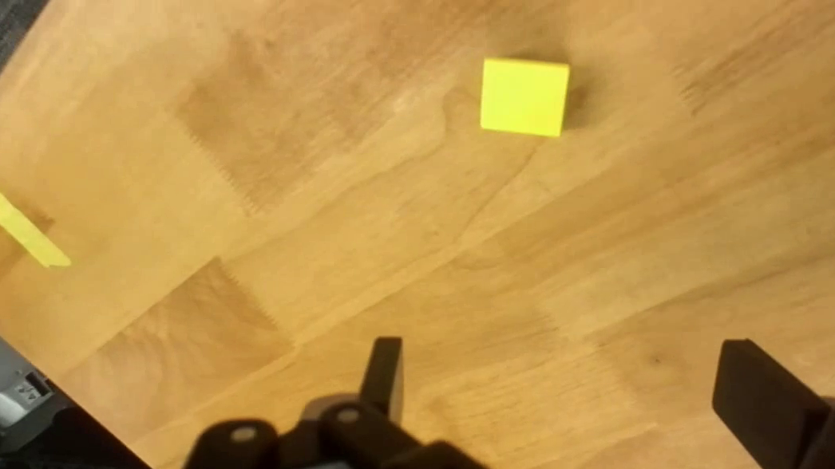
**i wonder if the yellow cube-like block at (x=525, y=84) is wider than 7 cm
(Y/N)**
N

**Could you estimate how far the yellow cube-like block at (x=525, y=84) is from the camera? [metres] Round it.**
approximately 0.24 m

